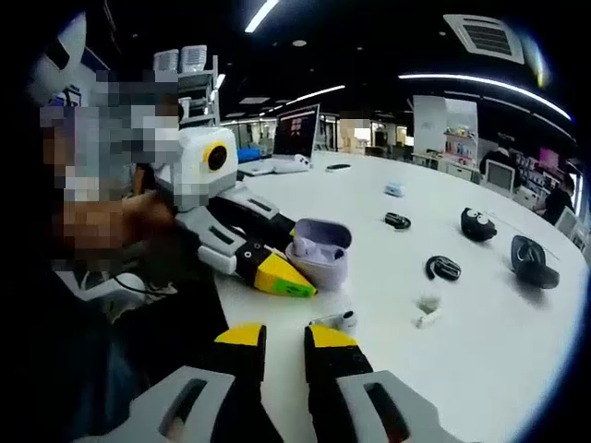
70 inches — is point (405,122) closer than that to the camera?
no
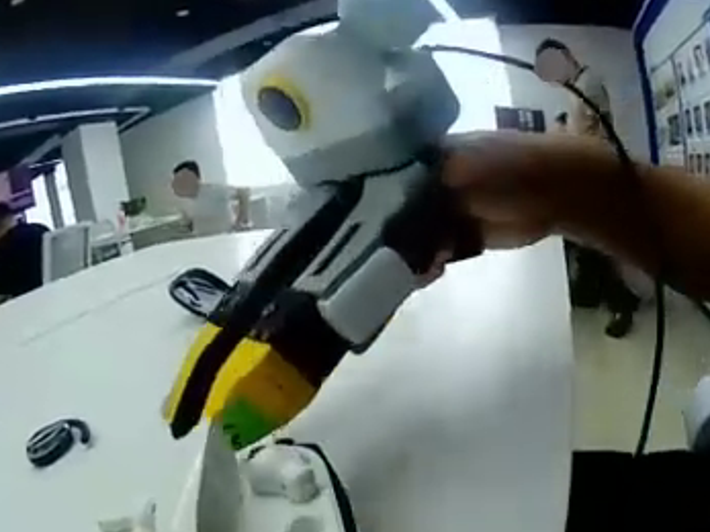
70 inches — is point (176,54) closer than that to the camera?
no
